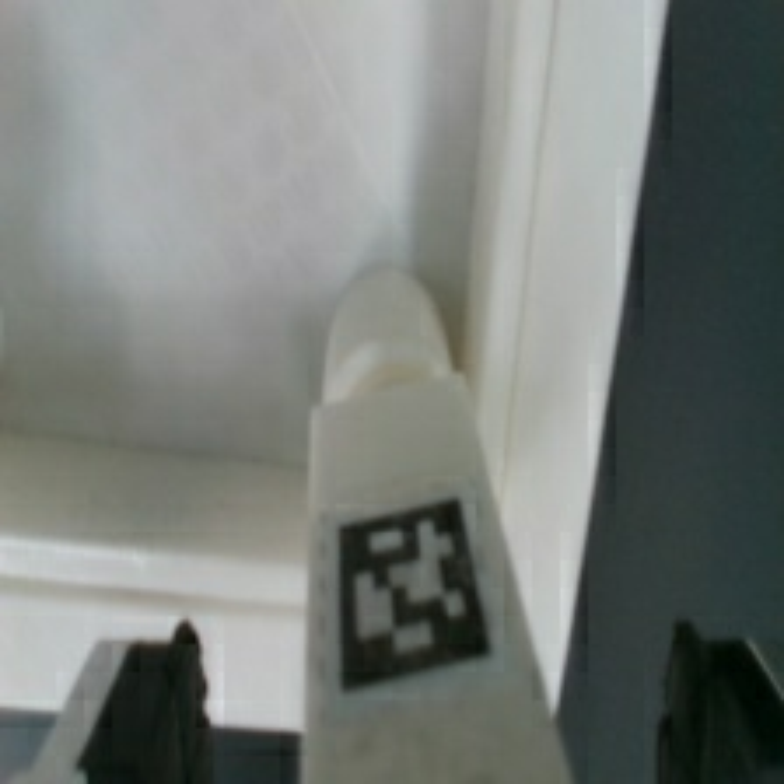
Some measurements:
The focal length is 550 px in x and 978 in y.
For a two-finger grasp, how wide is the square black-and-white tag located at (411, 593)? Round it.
about 2 cm
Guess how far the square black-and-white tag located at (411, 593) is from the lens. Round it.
about 8 cm
